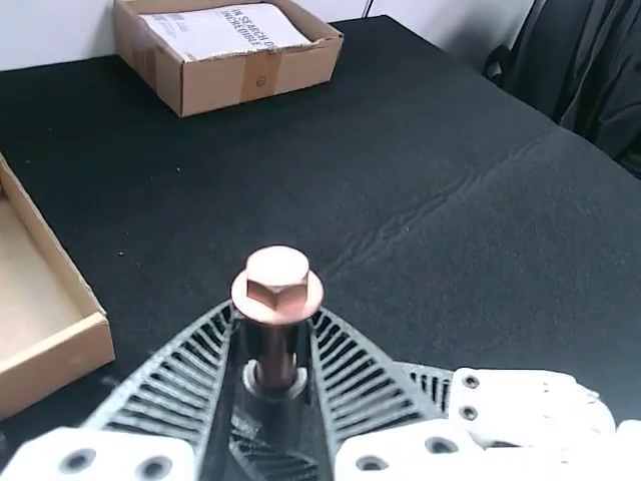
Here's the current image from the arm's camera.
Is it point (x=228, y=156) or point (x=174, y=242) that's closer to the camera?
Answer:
Point (x=174, y=242).
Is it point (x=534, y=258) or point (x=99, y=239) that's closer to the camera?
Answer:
Point (x=99, y=239).
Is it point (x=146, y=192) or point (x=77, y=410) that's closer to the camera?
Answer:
Point (x=77, y=410).
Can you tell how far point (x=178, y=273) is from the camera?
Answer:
28.3 centimeters.
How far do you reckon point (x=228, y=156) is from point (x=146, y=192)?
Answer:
8.2 centimeters.
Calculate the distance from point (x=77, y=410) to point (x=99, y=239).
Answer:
10.5 centimeters.
